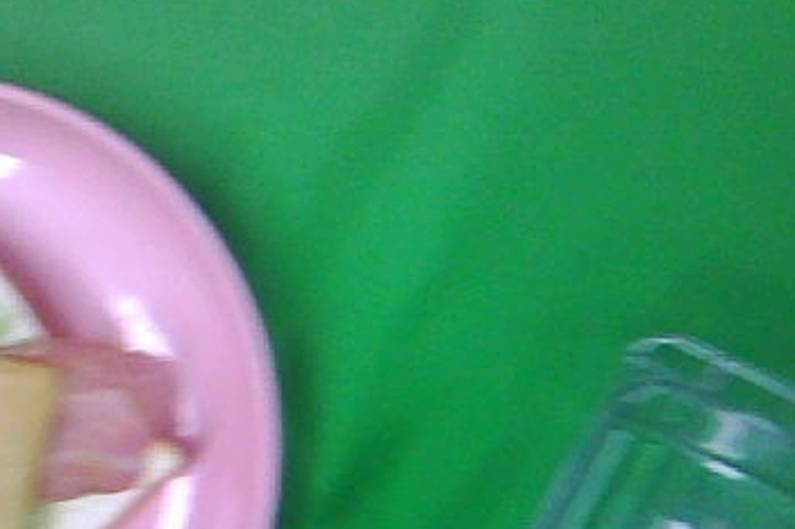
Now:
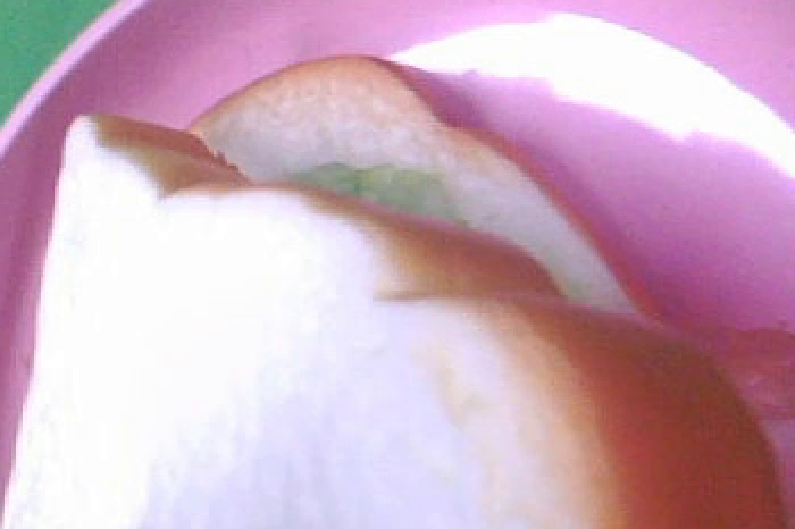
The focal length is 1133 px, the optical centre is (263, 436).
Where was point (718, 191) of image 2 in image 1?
[91, 272]
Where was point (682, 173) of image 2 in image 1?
[72, 261]
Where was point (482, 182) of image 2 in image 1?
out of view
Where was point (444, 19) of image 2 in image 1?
out of view
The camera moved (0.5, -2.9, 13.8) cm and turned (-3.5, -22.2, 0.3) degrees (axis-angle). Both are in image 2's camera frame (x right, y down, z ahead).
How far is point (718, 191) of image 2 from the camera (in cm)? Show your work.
Same point in image 1: (91, 272)
Lens distortion: small
With the camera's turn undone = (91, 272) rotated by (3.5, 22.2, -0.3) degrees = (536, 196)
Disparity in x = 536 - 718 = -182 px
Pixels from centre = 536 - 263 = 273 px
Depth = (focal length * move right - pixels from centre * move ahead) / disparity = (1133 * 0.5 - 273 * 13.8) / (-182) = (566.5 - 3767.4) / (-182) = -3200.9 / (-182) = 17.6 cm
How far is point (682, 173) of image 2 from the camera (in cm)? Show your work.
Same point in image 1: (72, 261)
Lens distortion: small
With the camera's turn undone = (72, 261) rotated by (3.5, 22.2, -0.3) degrees = (516, 186)
Disparity in x = 516 - 682 = -166 px
Pixels from centre = 516 - 263 = 253 px
Depth = (focal length * move right - pixels from centre * move ahead) / disparity = (1133 * 0.5 - 253 * 13.8) / (-166) = (566.5 - 3491.4) / (-166) = -2924.9 / (-166) = 17.6 cm
